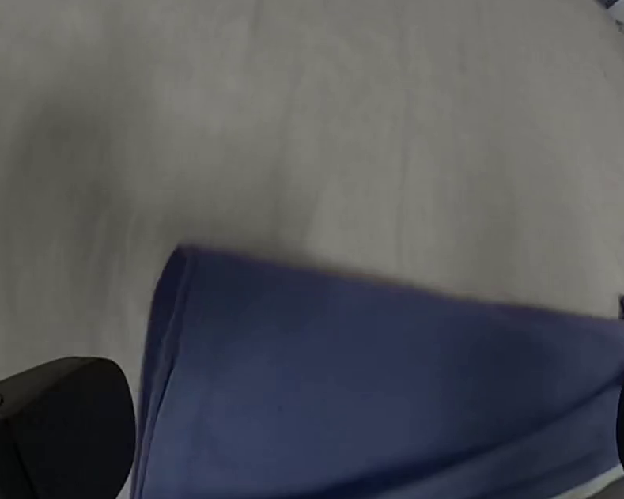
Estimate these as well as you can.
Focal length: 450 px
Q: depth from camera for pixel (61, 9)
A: Roughly 0.187 m.
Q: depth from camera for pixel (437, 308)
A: Roughly 0.267 m.
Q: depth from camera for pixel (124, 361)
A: Roughly 0.174 m.
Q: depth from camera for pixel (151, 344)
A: Roughly 0.181 m.
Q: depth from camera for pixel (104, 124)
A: Roughly 0.191 m.
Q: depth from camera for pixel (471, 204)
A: Roughly 0.327 m.
